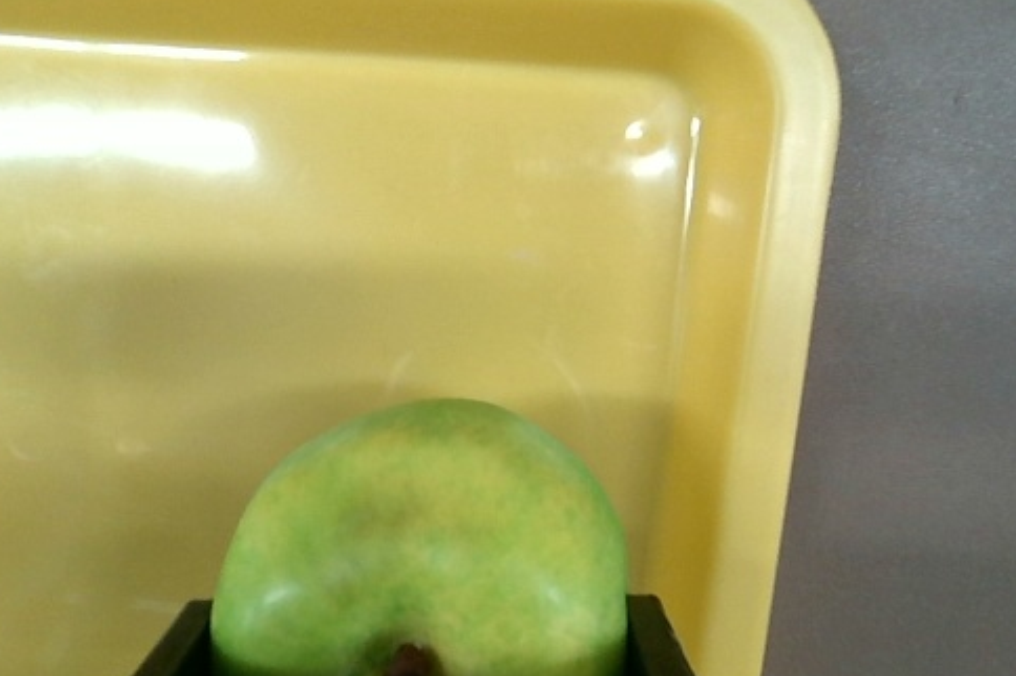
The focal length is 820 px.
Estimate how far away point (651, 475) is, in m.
0.203
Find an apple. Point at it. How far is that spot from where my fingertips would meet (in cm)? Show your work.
Where the fingertips would meet: pixel (424, 624), depth ≈ 16.4 cm
Apple: pixel (418, 609), depth ≈ 12.8 cm
Forward = object depth - fingertip depth = 12.8 - 16.4 = -3.6 cm
Right of the fingertips ≈ 0.2 cm
Down from the fingertips ≈ -1.5 cm
Total distance = sqrt(forward^2 + right^2 + down^2) = sqrt((-3.6)^2 + 0.2^2 + (-1.5)^2) = 3.9 cm
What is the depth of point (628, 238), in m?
0.197
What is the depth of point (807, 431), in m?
0.202
